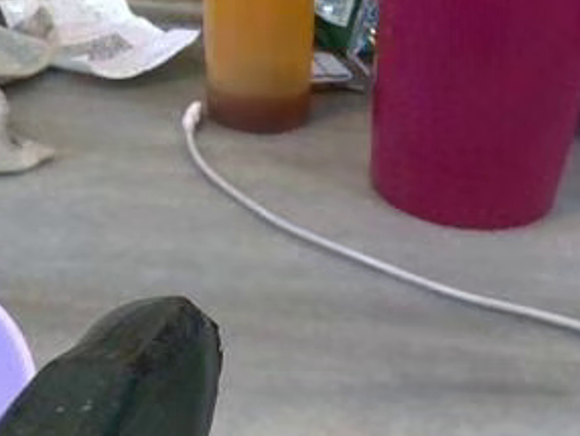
**Question:** Has the surface at (376, 189) got more than 24 cm of space between it and the camera? (Y/N)
**Answer:** Y

**Question:** I need the depth offset of the surface at (524, 165) relative to the surface at (270, 400), please. No need to be exact.
**Answer:** 8 cm

**Question:** What distance is there between the surface at (524, 165) and the surface at (270, 400)? No need to be exact.
**Answer:** 15 cm

